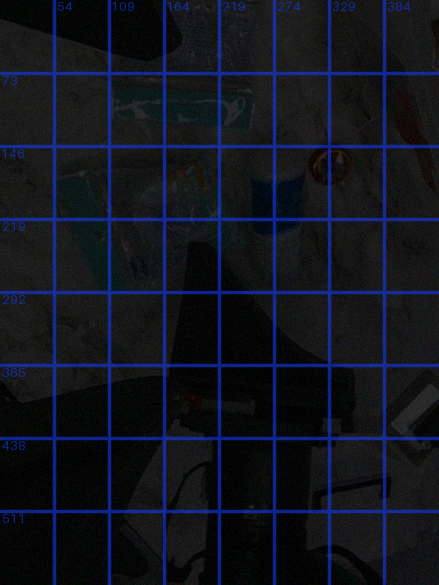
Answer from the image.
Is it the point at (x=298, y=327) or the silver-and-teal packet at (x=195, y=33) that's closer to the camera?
The nearer one is the silver-and-teal packet at (x=195, y=33).
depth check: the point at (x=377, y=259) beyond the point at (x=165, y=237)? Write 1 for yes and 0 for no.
1
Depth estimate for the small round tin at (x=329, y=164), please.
Maybe 32.9 cm.
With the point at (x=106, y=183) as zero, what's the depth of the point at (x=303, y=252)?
That's about 5.7 cm.
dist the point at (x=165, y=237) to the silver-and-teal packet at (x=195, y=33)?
~12.1 cm
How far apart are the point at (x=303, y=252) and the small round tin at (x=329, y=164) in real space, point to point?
approx 7.1 cm
